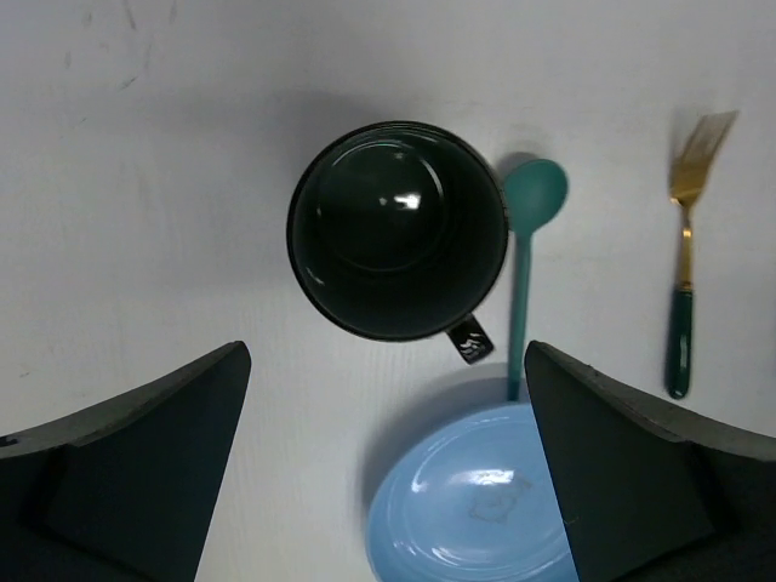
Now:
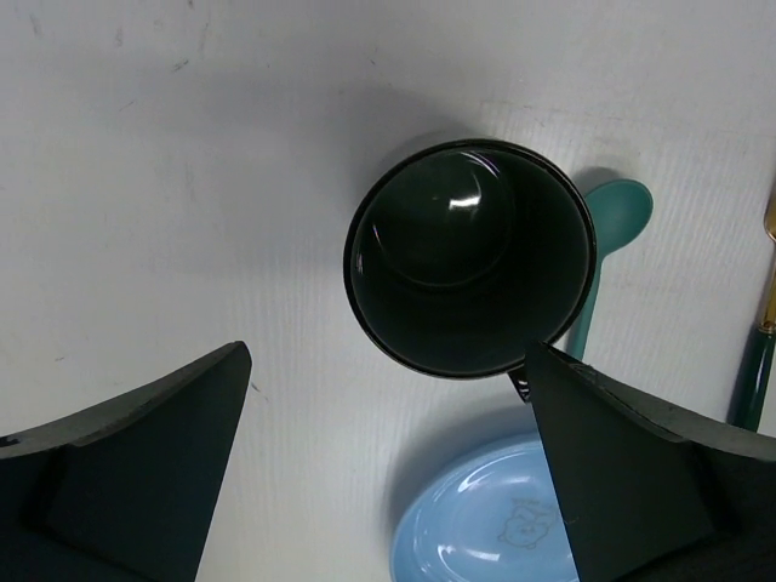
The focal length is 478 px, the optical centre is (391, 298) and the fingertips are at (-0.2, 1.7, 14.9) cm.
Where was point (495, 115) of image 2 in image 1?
[422, 111]
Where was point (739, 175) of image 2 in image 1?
[640, 151]
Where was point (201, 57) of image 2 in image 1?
[147, 74]
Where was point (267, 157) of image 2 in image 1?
[216, 164]
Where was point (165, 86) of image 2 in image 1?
[115, 103]
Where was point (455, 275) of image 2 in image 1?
[399, 261]
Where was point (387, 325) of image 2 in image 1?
[342, 307]
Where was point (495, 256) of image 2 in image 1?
[433, 239]
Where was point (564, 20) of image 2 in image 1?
[472, 24]
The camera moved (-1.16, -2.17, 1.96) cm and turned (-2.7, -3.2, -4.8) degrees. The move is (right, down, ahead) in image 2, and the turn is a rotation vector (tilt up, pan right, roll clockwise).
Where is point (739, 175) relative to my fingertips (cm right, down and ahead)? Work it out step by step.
Same point in image 1: (640, 151)
Lens distortion: small
With the camera's turn undone = (640, 151) rotated by (2.7, 3.2, 4.8) degrees = (692, 144)
Parallax in x = 692 − 739 = -47 px
Pixels from centre = 692 − 391 = 301 px
Depth = (focal length × move right − pixels from centre × move ahead) / parallax = (478 × (-1.16) − 301 × 1.96) / (-47) = (-554.48 − 589.96) / (-47) = -1144.44 / (-47) = 24.3 cm
Right of the camera ≈ 18.0 cm
Down from the camera ≈ -6.4 cm
From the fingertips = (right, down, depth) − fingertips = (18.0, -6.4, 24.3) − (-0.2, 1.7, 14.9) = (18.2, -8.1, 9.4) cm
Between the fingers? no
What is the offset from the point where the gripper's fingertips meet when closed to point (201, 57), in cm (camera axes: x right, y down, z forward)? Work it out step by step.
Same point in image 1: (147, 74)
Lens distortion: small
With the camera's turn undone = (147, 74) rotated by (2.7, 3.2, 4.8) degrees = (195, 33)
Parallax in y = 33 − 57 = -24 px
Pixels from centre = 33 − 298 = -265 px
Depth = (focal length × move down − pixels from centre × move ahead) / parallax = (478 × (-2.17) − (-265) × 1.96) / (-24) = (-1037.26 − (-519.4)) / (-24) = -517.86 / (-24) = 21.6 cm
Right of the camera ≈ -8.7 cm
Down from the camera ≈ -11.0 cm
From the fingertips = (right, down, depth) − fingertips = (-8.7, -11.0, 21.6) − (-0.2, 1.7, 14.9) = (-8.5, -12.7, 6.7) cm
Between the fingers? no
